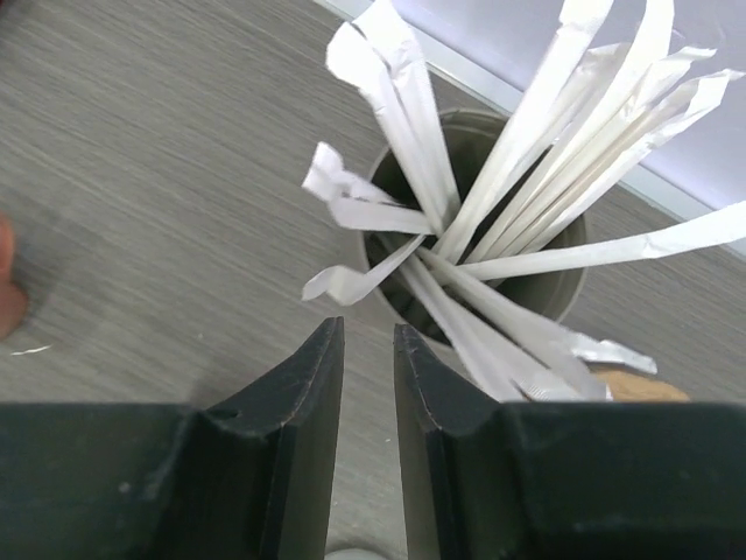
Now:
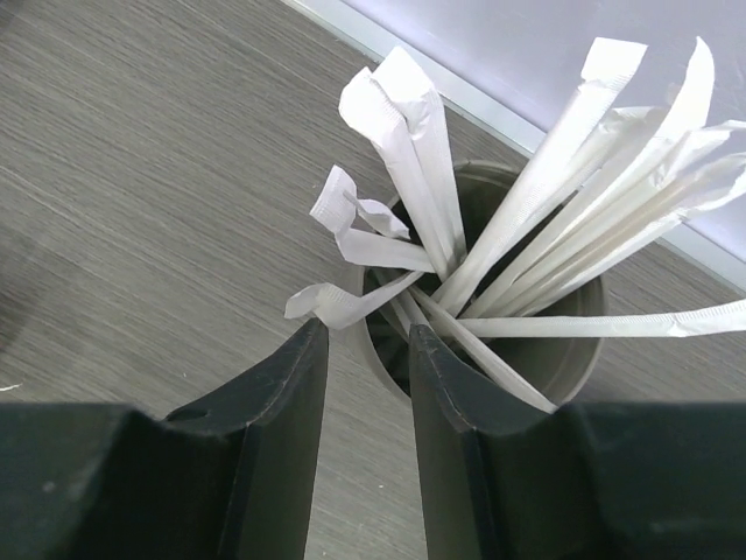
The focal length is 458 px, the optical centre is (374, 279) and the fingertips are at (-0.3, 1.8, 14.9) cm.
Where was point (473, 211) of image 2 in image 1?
[466, 168]
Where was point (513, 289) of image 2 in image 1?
[507, 233]
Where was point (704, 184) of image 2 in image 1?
[669, 113]
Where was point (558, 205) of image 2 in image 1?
[545, 150]
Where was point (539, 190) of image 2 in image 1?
[526, 135]
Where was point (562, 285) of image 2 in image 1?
[550, 224]
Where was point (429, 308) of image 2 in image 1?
[430, 260]
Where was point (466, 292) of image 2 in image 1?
[464, 240]
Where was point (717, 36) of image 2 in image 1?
out of view
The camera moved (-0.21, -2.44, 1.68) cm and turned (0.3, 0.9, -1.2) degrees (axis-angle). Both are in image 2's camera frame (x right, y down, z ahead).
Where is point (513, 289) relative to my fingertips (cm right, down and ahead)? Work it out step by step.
Same point in image 1: (507, 233)
Lens distortion: small
Without the rotation = (507, 233) rotated by (-0.3, -0.9, 1.2) degrees = (500, 238)
Disparity in y = 238 − 289 = -51 px
Pixels from centre = 238 − 279 = -41 px
Depth = (focal length × move down − pixels from centre × move ahead) / disparity = (458 × (-2.44) − (-41) × 1.68) / (-51) = (-1117.52 − (-68.88)) / (-51) = -1048.64 / (-51) = 20.6 cm
Right of the camera = (x − centre x) × depth / focal length = (513 − 374) × 20.6 / 458 = 6.3 cm
Down from the camera = (y − centre y) × depth / focal length = (289 − 279) × 20.6 / 458 = 0.4 cm
Offset = (right, down, depth) − fingertips = (6.3, 0.4, 20.6) − (-0.3, 1.8, 14.9) = (6.6, -1.4, 5.7) cm
Would closing now pinch that exact spot? no
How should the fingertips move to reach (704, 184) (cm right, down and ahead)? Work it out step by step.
Same point in image 1: (669, 113)
Lens distortion: small
Without the rotation = (669, 113) rotated by (-0.3, -0.9, 1.2) degrees = (662, 123)
Disparity in y = 123 − 184 = -61 px
Pixels from centre = 123 − 279 = -156 px
Depth = (focal length × move down − pixels from centre × move ahead) / disparity = (458 × (-2.44) − (-156) × 1.68) / (-61) = (-1117.52 − (-262.08)) / (-61) = -855.44 / (-61) = 14.0 cm
Right of the camera = (x − centre x) × depth / focal length = (704 − 374) × 14.0 / 458 = 10.1 cm
Down from the camera = (y − centre y) × depth / focal length = (184 − 279) × 14.0 / 458 = -2.9 cm
Offset = (right, down, depth) − fingertips = (10.1, -2.9, 14.0) − (-0.3, 1.8, 14.9) = (10.4, -4.7, -0.9) cm
Would closing now pinch that exact spot? no
